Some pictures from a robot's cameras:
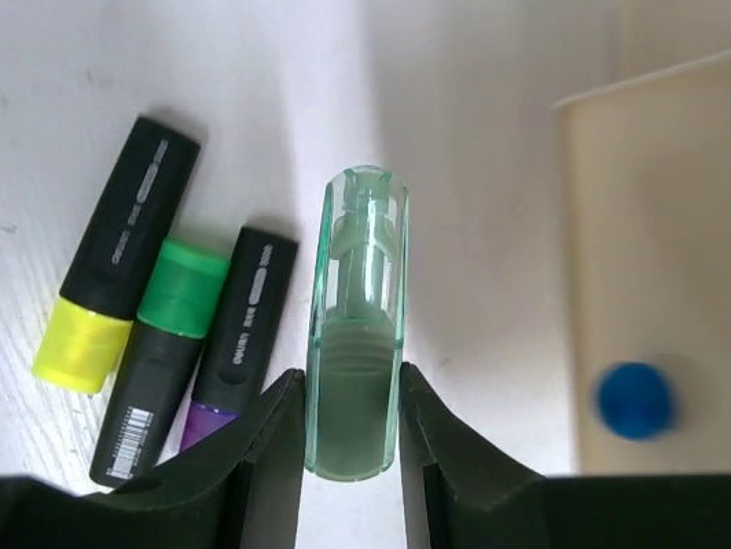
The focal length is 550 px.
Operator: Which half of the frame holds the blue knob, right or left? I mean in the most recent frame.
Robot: Right.
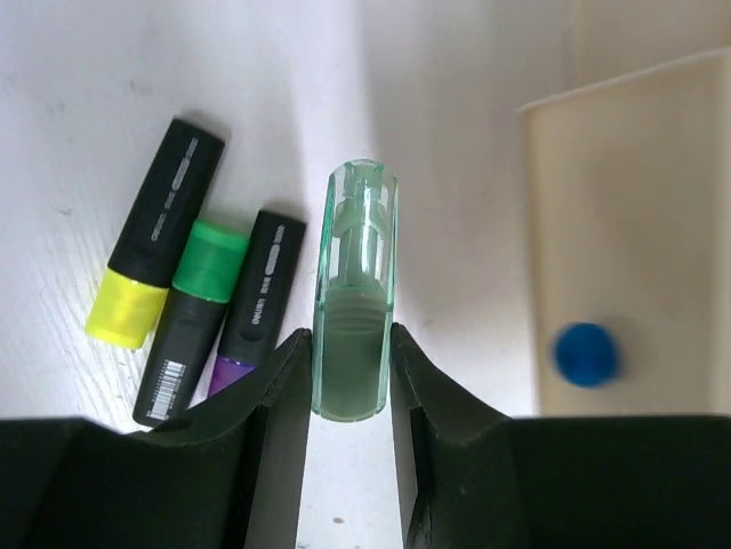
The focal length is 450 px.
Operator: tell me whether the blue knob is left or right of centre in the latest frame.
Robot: Right.
